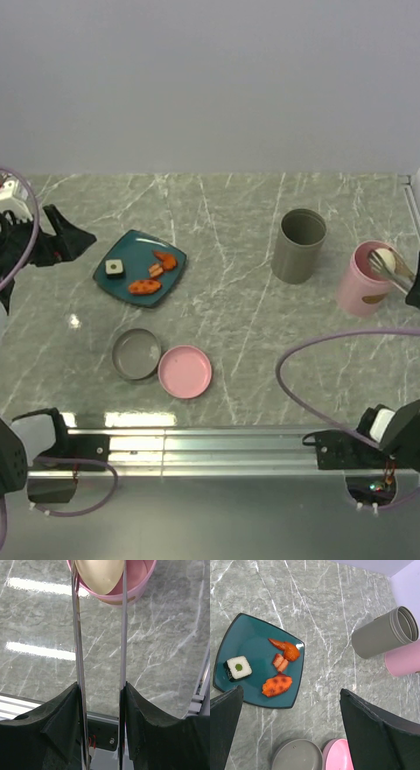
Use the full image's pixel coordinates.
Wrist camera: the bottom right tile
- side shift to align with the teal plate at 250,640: 10.0 centimetres to the left
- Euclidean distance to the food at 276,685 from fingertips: 22.8 centimetres
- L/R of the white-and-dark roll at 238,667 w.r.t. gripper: left
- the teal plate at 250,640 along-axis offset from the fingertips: 21.4 centimetres
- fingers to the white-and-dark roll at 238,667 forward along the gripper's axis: 13.6 centimetres
